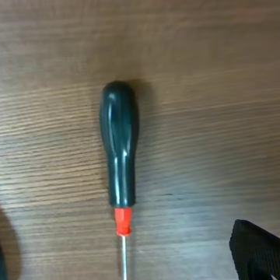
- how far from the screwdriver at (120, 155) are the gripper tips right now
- Roughly 6.0 cm
